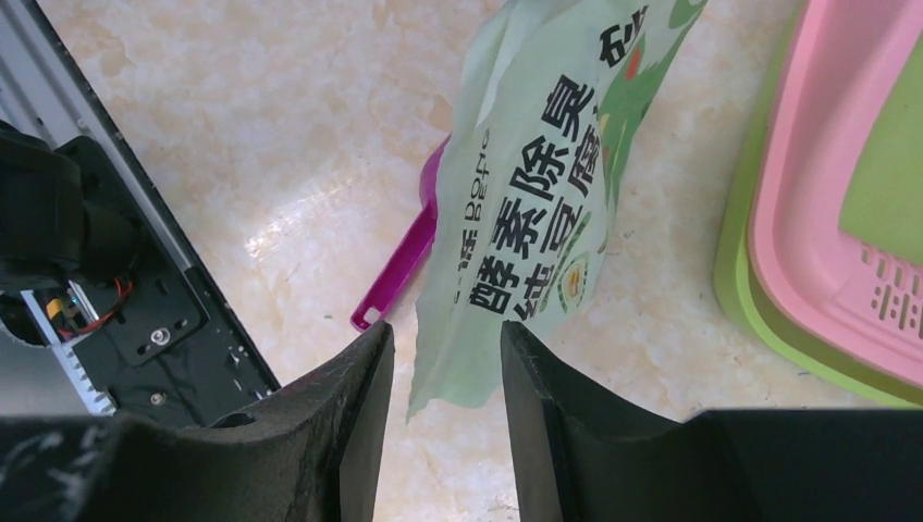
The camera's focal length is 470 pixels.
As seen in the photo, from the magenta plastic scoop at x=415, y=247 the gripper is off to the right.
To reach the pale green printed bag at x=568, y=60, the magenta plastic scoop at x=415, y=247 would have to move horizontally in the image, toward the right.
the magenta plastic scoop at x=415, y=247 is the destination; in depth from the camera, the pale green printed bag at x=568, y=60 goes farther
Vertical direction of the pale green printed bag at x=568, y=60 from the magenta plastic scoop at x=415, y=247 in the frame: up
